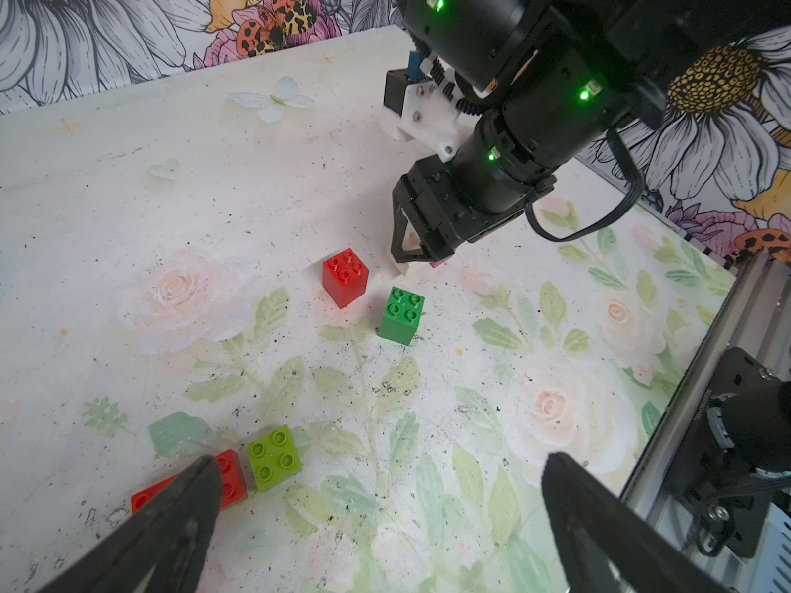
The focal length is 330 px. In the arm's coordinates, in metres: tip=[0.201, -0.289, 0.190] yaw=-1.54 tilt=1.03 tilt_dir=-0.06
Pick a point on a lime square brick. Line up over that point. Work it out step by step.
Lime square brick: pixel (273, 453)
Going straight down, the gripper lands at: (352, 496)
Offset right in the image ≈ -0.058 m
Offset up in the image ≈ 0.024 m
Image right, in the arm's axes = (cos(yaw), sin(yaw)) = (cos(-1.54), sin(-1.54)) = (0.031, -1.000)
Image up, in the arm's axes = (-sin(yaw), cos(yaw)) = (1.000, 0.031)
Move = offset right × image right + offset up × image up = -0.058 × (0.031, -1.000) + 0.024 × (1.000, 0.031) = (0.022, 0.059) m
Goal = tip + move = (0.201, -0.289) + (0.022, 0.059) = (0.223, -0.230) m
Distance to move = √(0.022² + 0.059²) = 0.063 m
Lined up before moving (within 0.02 m)? 0.063 ≥ 0.02, so no
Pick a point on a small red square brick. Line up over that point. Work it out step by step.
Small red square brick: pixel (345, 273)
Going straight down, the gripper lands at: (352, 496)
Offset right in the image ≈ -0.017 m
Offset up in the image ≈ 0.162 m
Image right, in the arm's axes = (cos(yaw), sin(yaw)) = (cos(-1.54), sin(-1.54)) = (0.031, -1.000)
Image up, in the arm's axes = (-sin(yaw), cos(yaw)) = (1.000, 0.031)
Move = offset right × image right + offset up × image up = -0.017 × (0.031, -1.000) + 0.162 × (1.000, 0.031) = (0.161, 0.022) m
Goal = tip + move = (0.201, -0.289) + (0.161, 0.022) = (0.362, -0.267) m
Distance to move = √(0.161² + 0.022²) = 0.162 m
Lined up before moving (within 0.02 m)? 0.162 ≥ 0.02, so no
